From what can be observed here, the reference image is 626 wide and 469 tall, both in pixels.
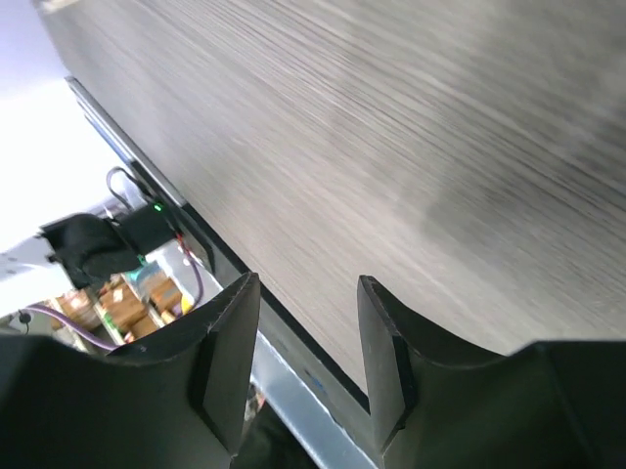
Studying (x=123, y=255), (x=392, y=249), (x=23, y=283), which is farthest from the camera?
(x=123, y=255)

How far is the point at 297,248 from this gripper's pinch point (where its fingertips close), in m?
0.12

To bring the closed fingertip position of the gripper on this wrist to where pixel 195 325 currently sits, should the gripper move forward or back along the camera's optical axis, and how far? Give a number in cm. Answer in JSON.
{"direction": "back", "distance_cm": 5.9}

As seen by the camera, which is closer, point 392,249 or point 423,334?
point 423,334

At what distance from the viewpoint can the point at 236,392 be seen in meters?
0.10

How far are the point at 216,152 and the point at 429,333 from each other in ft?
0.80

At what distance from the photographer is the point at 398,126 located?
13.9 cm

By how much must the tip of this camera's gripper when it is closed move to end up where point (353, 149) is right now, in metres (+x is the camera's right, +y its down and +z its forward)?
(0.020, -0.054, 0.016)

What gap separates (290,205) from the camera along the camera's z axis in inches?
9.56

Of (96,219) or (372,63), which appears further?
(96,219)

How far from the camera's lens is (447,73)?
0.11 metres

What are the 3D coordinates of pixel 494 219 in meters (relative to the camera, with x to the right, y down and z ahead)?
(0.061, -0.005, 0.129)

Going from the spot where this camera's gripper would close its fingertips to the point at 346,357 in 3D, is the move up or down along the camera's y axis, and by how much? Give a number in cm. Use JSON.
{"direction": "down", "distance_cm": 8.4}

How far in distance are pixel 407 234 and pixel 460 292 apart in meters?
0.03

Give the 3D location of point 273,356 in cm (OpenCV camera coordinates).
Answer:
(-5.7, 16.9, 52.8)

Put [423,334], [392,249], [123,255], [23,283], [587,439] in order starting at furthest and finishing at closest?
[123,255], [23,283], [392,249], [423,334], [587,439]

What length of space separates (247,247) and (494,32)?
0.29 meters

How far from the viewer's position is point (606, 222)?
10.2cm

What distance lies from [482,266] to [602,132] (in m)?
0.07

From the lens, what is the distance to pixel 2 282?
39.4cm

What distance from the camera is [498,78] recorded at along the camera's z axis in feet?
0.34

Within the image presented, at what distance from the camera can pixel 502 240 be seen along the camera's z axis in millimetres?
132

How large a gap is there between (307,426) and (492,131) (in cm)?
63.8

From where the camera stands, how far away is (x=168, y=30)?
0.784 feet

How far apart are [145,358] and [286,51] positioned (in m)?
0.14

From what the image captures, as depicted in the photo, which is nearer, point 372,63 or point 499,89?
point 499,89

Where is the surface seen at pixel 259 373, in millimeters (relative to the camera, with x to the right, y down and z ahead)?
(-102, 261, 713)
